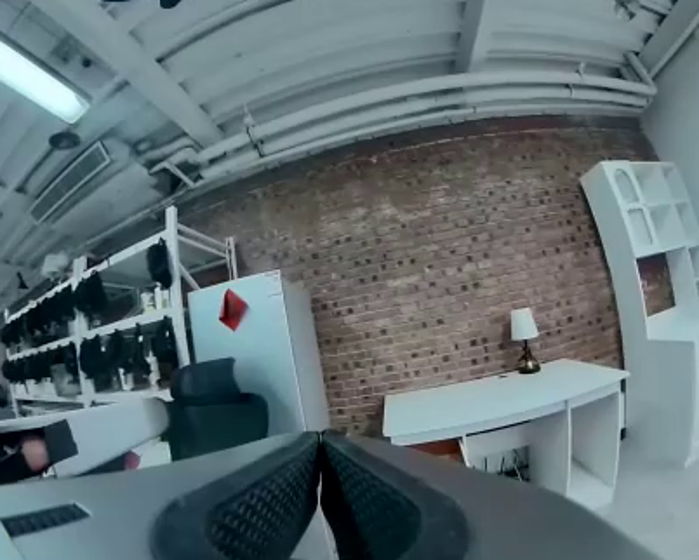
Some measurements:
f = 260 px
[request] At which pixel can you see a desk, and how far away, in feet?
[reply] (515, 400), 3 ft
[request] Find the distance between point (115, 280) and the camera. Round it.
[reply] 5 ft.
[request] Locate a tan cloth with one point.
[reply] Not in view.
[request] What's the camera depth reading for point (221, 207)? Round it.
[reply] 6 ft.
